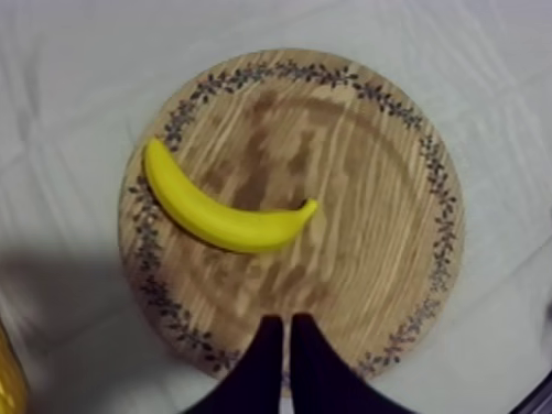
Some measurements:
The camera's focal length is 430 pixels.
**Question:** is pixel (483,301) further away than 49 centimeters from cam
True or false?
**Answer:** false

